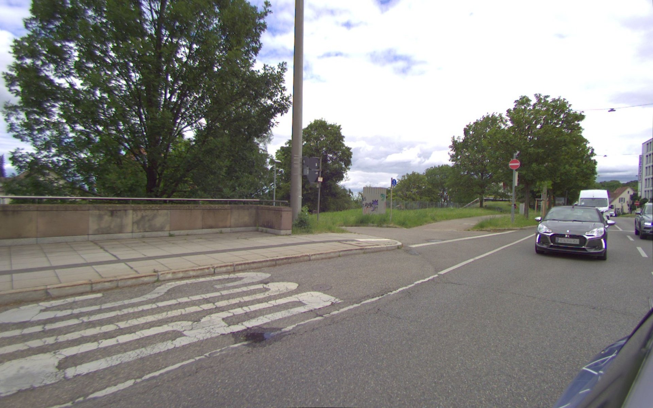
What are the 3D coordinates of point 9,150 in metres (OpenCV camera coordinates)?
(-11.00, -1.69, 11.86)

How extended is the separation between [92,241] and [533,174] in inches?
1000

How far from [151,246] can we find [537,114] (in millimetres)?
24362

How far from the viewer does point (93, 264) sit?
5923 millimetres

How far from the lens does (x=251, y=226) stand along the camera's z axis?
1197cm

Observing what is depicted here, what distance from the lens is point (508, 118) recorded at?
25.3 metres

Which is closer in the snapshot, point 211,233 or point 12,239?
point 12,239

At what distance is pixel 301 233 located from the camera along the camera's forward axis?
38.4 feet

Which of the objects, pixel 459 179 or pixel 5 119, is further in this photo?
pixel 459 179

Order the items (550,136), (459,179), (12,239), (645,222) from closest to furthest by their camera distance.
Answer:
(12,239) < (645,222) < (550,136) < (459,179)

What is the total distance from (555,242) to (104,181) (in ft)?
43.7

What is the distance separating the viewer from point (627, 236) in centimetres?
1501

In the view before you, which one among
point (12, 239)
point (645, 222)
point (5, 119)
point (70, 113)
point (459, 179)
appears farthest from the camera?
point (459, 179)

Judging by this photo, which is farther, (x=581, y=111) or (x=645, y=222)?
(x=581, y=111)

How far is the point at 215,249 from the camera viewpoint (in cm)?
774

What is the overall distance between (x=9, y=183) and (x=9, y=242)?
763 centimetres

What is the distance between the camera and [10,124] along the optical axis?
1290cm

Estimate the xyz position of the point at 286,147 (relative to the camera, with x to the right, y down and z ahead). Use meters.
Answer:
(-5.26, -7.42, 49.20)

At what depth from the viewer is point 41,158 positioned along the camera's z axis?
12659 mm

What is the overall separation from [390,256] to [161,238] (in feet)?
20.0

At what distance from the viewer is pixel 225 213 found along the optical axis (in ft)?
36.9

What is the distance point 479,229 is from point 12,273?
59.0ft

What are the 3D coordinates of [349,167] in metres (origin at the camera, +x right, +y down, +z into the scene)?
(3.74, -4.24, 45.61)
